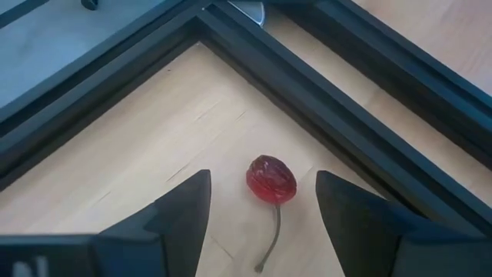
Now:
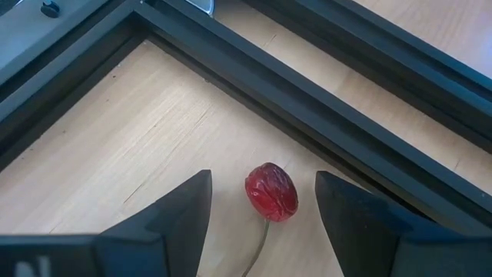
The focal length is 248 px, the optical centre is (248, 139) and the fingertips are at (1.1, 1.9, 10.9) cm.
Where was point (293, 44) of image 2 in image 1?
[330, 60]
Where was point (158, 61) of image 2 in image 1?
[209, 60]
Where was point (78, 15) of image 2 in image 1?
[148, 15]
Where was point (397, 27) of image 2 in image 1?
[417, 47]
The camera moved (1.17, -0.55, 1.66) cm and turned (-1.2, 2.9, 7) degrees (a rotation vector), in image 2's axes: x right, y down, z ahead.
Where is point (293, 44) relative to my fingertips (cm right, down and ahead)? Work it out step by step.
In image 1: (330, 60)
Lens distortion: small
With the camera's turn undone = (330, 60) rotated by (1.2, -2.9, -7) degrees = (306, 47)
Parallax in x = 306 − 293 = 13 px
Pixels from centre = 306 − 248 = 58 px
Depth = (focal length × move right − pixels from centre × move ahead) ÷ parallax = (248 × 1.17 − 58 × 1.66) ÷ 13 = (290.16 − 96.28) ÷ 13 = 193.88 ÷ 13 = 14.9 cm
Right of the camera = (x − centre x) × depth ÷ focal length = (293 − 248) × 14.9 ÷ 248 = 2.7 cm
Down from the camera = (y − centre y) × depth ÷ focal length = (44 − 139) × 14.9 ÷ 248 = -5.7 cm
Offset = (right, down, depth) − fingertips = (2.7, -5.7, 14.9) − (1.1, 1.9, 10.9) = (1.6, -7.6, 4.0) cm
Would closing now pinch that exact spot? no
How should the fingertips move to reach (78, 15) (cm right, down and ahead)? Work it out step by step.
In image 1: (148, 15)
Lens distortion: small
With the camera's turn undone = (148, 15) rotated by (1.2, -2.9, -7) degrees = (117, 20)
Parallax in x = 117 − 78 = 39 px
Pixels from centre = 117 − 248 = -131 px
Depth = (focal length × move right − pixels from centre × move ahead) ÷ parallax = (248 × 1.17 − (-131) × 1.66) ÷ 39 = (290.16 − (-217.46)) ÷ 39 = 507.62 ÷ 39 = 13.0 cm
Right of the camera = (x − centre x) × depth ÷ focal length = (78 − 248) × 13.0 ÷ 248 = -8.9 cm
Down from the camera = (y − centre y) × depth ÷ focal length = (15 − 139) × 13.0 ÷ 248 = -6.5 cm
Offset = (right, down, depth) − fingertips = (-8.9, -6.5, 13.0) − (1.1, 1.9, 10.9) = (-10.0, -8.4, 2.1) cm
Would closing now pinch that exact spot? no
